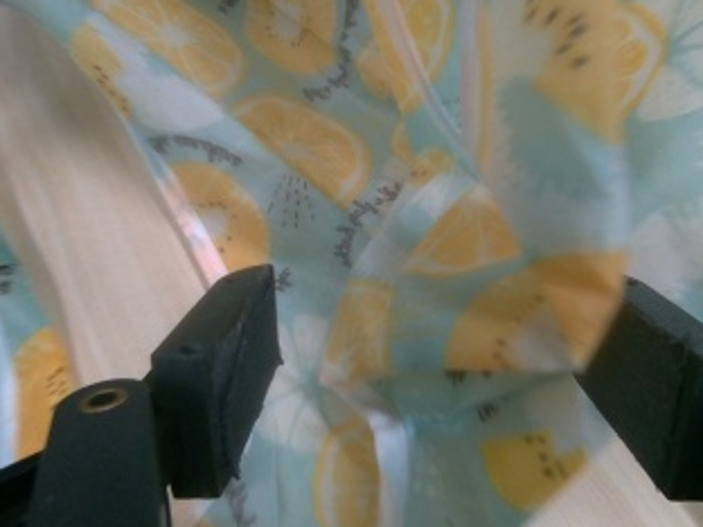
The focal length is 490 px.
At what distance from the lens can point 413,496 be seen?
12.4cm

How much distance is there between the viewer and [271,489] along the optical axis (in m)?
0.14

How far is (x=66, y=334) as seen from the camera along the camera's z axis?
0.515 feet

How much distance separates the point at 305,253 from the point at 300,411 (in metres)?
0.05

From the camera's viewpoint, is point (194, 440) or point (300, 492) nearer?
point (194, 440)

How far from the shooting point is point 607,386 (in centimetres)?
8.4

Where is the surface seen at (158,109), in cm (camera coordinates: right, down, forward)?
(-6.8, -5.5, 17.8)

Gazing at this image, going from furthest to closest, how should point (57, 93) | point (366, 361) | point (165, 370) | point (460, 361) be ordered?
point (57, 93)
point (366, 361)
point (460, 361)
point (165, 370)

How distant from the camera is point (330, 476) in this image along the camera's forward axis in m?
0.14

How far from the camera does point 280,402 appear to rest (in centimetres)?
14.7

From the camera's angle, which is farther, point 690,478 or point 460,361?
point 460,361

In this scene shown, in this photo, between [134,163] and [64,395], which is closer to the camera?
[64,395]

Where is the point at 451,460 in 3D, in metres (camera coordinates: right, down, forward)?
(0.026, 0.050, 0.124)

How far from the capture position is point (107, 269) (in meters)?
0.17

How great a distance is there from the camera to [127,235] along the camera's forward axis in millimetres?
169

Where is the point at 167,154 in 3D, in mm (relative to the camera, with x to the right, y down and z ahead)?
(-66, -39, 180)

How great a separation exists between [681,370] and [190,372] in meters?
0.07

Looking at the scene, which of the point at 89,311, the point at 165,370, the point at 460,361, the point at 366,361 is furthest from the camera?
the point at 89,311

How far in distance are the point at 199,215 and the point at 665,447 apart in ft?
0.49

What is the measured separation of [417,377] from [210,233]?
3.54 inches

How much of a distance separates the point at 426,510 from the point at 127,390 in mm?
88

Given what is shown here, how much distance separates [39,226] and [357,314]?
0.12 m

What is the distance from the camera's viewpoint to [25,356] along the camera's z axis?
0.504ft
